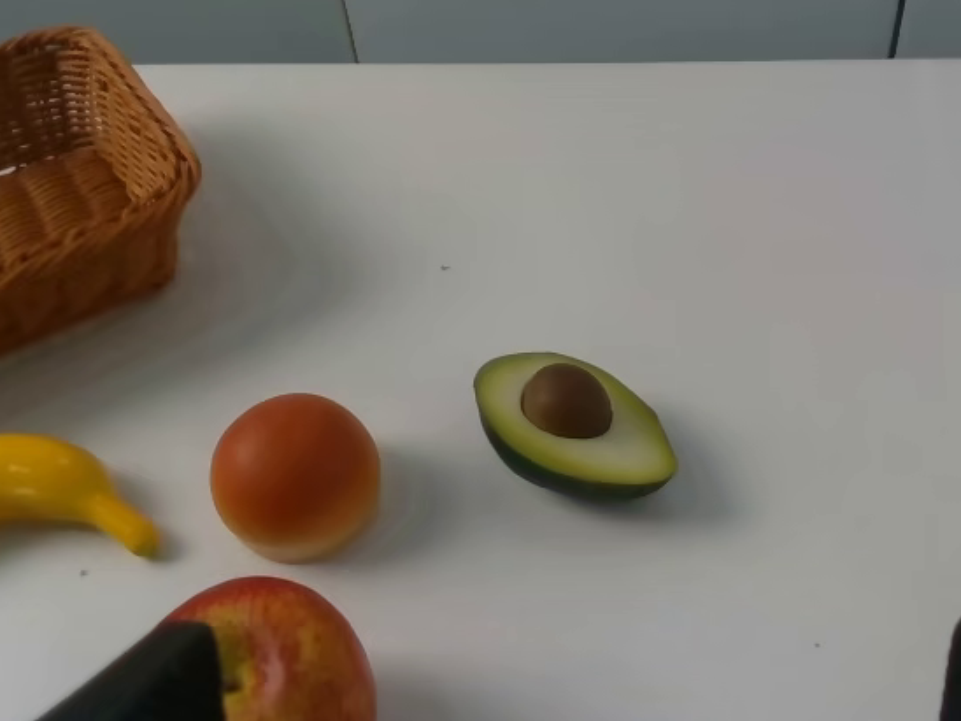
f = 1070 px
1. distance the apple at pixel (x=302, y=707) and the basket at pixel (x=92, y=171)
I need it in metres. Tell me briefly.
Looks like 0.409 m.
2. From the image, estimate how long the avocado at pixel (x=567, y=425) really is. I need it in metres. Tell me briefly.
It measures roughly 0.086 m.
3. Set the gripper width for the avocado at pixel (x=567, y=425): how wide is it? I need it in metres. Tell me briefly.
Roughly 0.054 m.
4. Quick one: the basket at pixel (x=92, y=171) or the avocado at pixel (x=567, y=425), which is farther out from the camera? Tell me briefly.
Probably the basket.
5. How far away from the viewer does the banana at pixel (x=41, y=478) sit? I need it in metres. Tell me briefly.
Somewhere near 0.441 m.
